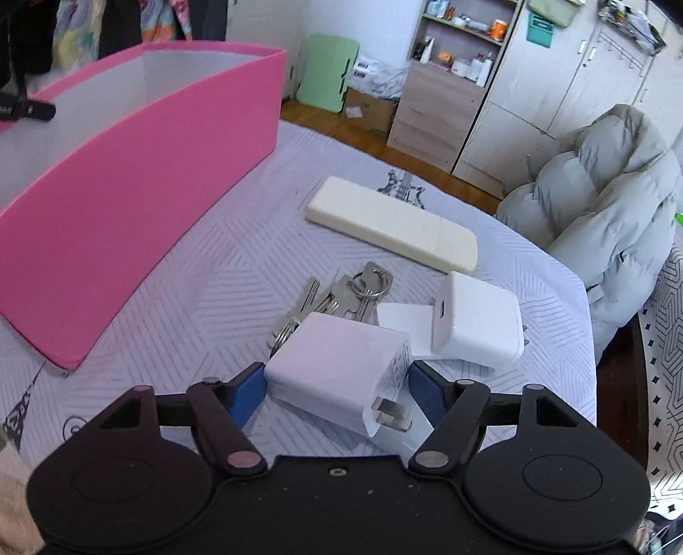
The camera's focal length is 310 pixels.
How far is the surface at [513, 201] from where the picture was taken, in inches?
32.3
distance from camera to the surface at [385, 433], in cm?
16.5
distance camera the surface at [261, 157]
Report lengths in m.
0.282
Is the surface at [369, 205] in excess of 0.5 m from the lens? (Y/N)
N.
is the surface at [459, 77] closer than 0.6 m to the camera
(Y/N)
N.
